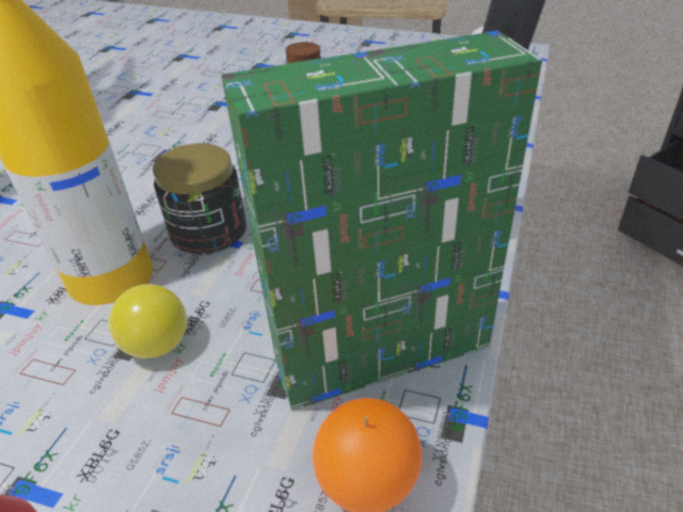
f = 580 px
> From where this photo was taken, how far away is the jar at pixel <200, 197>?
60.8cm.
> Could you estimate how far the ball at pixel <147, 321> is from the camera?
51.1cm.
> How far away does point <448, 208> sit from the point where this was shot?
41.1cm.
